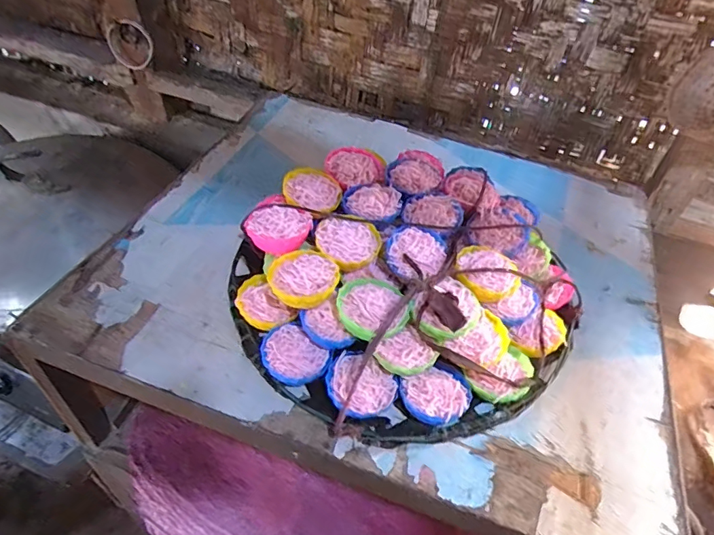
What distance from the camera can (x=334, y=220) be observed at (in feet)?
1.52

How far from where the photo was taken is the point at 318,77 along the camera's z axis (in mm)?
927

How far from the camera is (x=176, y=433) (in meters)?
0.62

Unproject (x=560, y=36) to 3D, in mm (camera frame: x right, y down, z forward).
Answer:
(321, -364, 756)

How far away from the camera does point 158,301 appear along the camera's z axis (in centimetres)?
47.4

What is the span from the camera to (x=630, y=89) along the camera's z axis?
781mm

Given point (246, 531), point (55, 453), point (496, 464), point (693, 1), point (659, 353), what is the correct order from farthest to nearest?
point (55, 453), point (693, 1), point (246, 531), point (659, 353), point (496, 464)

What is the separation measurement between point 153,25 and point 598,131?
2.759ft

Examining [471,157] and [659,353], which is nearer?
[659,353]

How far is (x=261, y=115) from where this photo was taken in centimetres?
72.2

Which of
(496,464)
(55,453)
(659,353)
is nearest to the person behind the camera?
(496,464)

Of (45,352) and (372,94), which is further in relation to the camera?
(372,94)

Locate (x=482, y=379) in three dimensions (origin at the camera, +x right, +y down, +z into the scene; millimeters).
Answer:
(110, 98, 422)

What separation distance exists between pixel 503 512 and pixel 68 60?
3.606 feet

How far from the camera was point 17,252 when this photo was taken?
2.360 feet

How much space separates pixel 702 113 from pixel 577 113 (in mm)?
252

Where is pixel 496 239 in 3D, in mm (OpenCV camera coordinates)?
(138, -28, 477)

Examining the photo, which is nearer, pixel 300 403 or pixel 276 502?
pixel 300 403

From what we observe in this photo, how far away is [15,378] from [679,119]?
44.70 inches

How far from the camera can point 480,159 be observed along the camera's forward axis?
27.87 inches

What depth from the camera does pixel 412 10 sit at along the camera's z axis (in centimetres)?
79.2

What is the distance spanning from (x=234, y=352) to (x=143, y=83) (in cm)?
75.0

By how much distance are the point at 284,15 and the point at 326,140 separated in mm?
310
